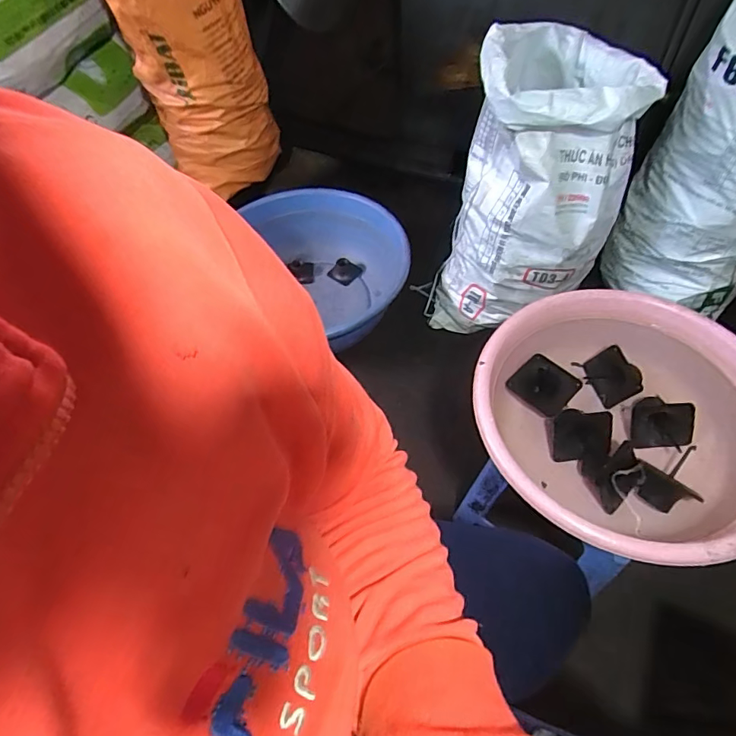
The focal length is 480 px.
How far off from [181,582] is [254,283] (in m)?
0.12

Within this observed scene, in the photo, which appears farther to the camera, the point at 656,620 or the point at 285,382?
the point at 656,620

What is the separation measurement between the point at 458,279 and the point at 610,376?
2.255ft

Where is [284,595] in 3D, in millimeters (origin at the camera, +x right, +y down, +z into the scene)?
(-32, 88, 188)

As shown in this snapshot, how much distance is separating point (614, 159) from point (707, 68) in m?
0.27

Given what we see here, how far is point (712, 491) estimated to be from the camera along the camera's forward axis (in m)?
0.71

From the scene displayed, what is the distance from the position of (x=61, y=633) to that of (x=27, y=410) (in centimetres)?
6.6

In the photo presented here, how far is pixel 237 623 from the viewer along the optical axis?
0.17 meters

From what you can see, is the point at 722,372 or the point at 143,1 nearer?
the point at 722,372

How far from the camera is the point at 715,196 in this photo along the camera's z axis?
114.8 centimetres

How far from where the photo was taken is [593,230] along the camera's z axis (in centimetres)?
120.1

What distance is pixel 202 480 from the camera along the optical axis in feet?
0.55

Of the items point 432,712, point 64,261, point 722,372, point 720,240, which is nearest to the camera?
point 64,261

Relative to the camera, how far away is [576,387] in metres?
0.81

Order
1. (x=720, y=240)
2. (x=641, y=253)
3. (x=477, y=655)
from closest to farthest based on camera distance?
1. (x=477, y=655)
2. (x=720, y=240)
3. (x=641, y=253)

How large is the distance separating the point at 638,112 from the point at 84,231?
4.068ft

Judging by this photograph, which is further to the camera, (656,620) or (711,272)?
(711,272)

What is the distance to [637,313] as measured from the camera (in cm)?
81.2

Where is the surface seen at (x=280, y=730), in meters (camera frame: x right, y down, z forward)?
(-0.032, 0.131, 0.174)

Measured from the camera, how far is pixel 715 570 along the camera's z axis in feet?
3.09

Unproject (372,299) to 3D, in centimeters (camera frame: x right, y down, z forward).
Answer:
(1.6, -22.9, 161.5)

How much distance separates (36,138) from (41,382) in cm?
8.4

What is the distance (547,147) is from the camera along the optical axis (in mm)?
1087
